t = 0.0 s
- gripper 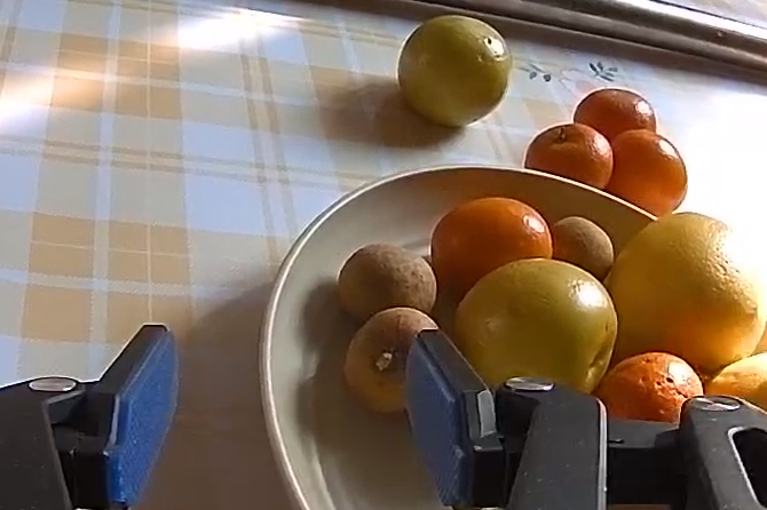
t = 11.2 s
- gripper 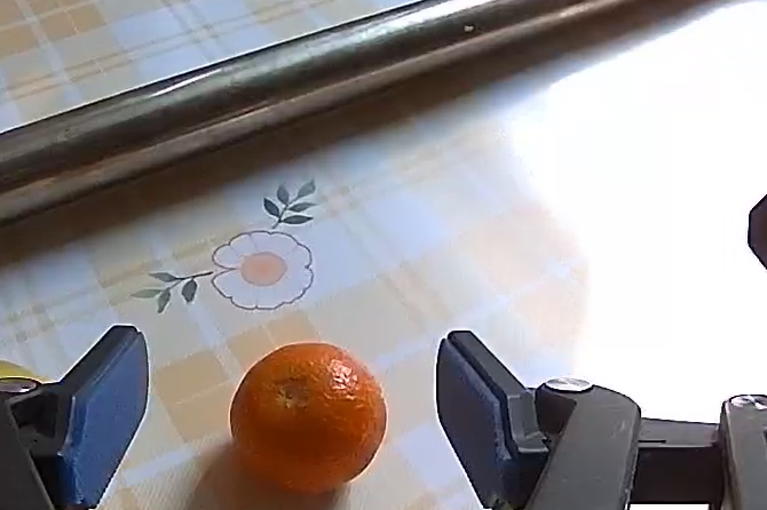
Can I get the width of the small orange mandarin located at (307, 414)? 37mm
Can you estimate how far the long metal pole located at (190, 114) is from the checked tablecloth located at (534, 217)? 117mm
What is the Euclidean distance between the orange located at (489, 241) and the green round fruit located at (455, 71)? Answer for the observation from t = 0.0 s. 101mm
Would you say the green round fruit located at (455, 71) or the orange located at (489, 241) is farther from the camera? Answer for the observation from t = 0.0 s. the green round fruit
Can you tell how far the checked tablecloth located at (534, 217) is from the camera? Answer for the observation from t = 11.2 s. 276mm
